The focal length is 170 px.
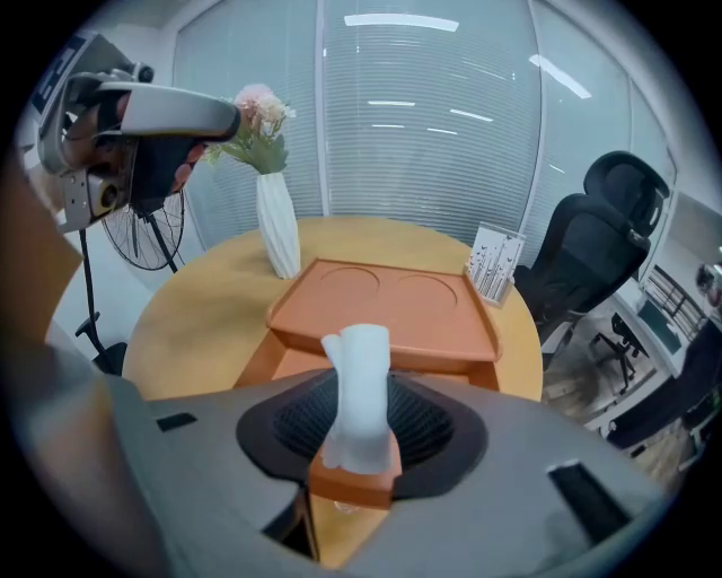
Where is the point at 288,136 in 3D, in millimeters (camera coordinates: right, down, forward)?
(-371, -766, 657)

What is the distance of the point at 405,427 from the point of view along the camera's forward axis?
7.8 cm

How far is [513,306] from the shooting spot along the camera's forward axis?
29.0cm

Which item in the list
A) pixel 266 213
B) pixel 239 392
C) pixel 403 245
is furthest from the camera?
pixel 403 245

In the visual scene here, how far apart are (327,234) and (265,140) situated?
1.393 feet

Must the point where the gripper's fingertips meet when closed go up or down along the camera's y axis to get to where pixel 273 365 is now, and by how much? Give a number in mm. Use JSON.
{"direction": "down", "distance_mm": 41}

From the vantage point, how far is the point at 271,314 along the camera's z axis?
0.172 metres

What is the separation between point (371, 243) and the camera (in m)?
0.546

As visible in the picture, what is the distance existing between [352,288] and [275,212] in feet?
0.687

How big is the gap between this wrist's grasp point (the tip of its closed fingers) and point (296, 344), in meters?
0.115

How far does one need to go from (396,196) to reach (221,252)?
818 mm

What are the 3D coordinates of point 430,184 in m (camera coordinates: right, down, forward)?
(0.342, -0.506, 0.736)

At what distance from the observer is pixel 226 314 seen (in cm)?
27.0

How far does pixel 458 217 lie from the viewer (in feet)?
2.649

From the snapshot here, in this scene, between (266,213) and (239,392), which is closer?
(239,392)

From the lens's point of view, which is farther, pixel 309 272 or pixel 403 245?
pixel 403 245

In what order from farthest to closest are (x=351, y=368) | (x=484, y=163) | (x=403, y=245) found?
(x=484, y=163) > (x=403, y=245) > (x=351, y=368)

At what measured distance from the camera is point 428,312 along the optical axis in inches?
7.39

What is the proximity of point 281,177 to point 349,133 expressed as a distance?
0.655m

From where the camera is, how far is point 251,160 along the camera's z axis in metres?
0.216

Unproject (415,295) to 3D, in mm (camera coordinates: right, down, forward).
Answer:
(69, 11, 211)

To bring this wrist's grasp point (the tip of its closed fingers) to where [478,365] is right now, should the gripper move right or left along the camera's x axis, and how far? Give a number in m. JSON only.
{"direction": "right", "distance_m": 0.128}

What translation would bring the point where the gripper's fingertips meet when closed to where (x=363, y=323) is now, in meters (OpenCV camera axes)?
(0.010, -0.014, 0.072)

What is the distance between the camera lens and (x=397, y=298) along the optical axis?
207 mm

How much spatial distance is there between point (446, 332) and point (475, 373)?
0.200 ft

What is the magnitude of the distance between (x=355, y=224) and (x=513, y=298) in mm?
649

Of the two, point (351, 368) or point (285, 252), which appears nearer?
point (351, 368)
